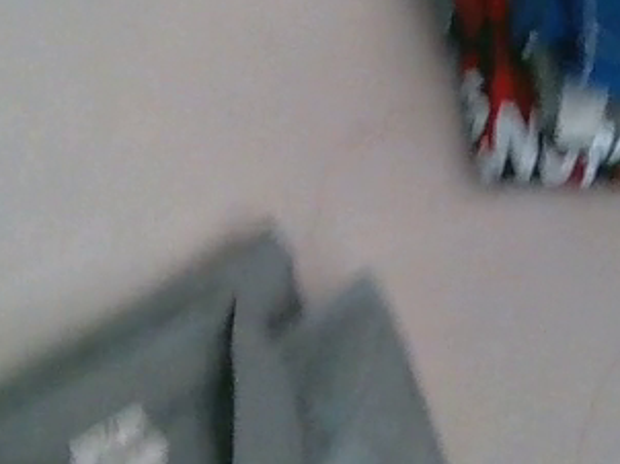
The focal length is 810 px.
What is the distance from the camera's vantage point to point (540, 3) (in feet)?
1.446

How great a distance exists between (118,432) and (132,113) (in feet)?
0.453

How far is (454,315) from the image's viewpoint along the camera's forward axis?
0.471 m

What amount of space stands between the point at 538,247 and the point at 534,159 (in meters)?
0.081

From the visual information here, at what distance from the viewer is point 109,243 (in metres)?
0.349

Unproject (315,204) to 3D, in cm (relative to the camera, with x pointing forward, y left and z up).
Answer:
(42.2, -0.3, 1.4)

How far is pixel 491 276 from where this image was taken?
0.500m

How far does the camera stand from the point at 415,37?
0.497 metres

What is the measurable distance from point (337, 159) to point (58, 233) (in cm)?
16.0

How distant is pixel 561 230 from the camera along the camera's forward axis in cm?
55.5

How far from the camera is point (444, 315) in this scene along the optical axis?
466 millimetres

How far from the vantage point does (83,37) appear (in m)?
0.359

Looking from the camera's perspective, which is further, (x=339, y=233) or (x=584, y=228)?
(x=584, y=228)

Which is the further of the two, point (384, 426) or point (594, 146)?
point (594, 146)

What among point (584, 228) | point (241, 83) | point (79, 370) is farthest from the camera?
point (584, 228)

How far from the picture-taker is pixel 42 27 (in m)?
0.349

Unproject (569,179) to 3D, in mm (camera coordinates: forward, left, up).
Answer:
(509, -168, 34)

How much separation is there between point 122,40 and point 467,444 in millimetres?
285

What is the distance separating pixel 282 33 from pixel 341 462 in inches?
8.72

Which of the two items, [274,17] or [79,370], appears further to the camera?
[274,17]

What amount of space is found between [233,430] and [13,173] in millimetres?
136

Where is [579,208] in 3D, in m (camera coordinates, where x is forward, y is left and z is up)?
(0.574, -0.197, 0.017)

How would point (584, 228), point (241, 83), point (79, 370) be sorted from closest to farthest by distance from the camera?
1. point (79, 370)
2. point (241, 83)
3. point (584, 228)
